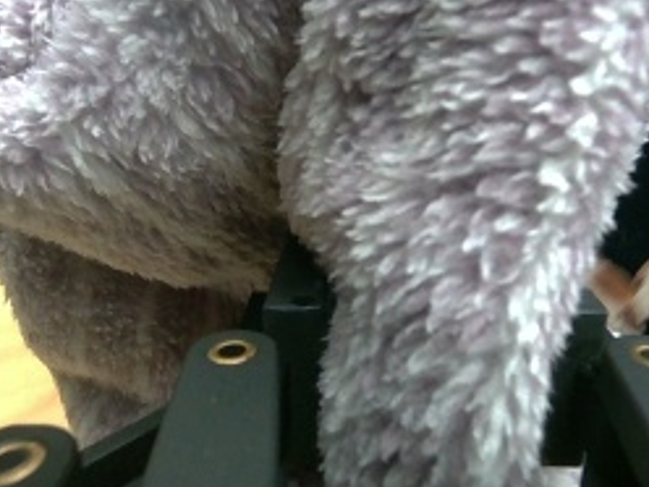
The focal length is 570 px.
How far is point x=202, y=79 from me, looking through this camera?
3.3 inches.
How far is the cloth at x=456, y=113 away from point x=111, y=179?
Around 2.1 inches.
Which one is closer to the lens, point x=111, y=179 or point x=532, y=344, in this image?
Point x=532, y=344 is nearer the lens.
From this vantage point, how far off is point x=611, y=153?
2.3 inches.
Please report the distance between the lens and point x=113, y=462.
The depth is 2.6 inches.
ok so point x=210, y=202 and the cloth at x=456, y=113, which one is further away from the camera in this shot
Point x=210, y=202 is further away.
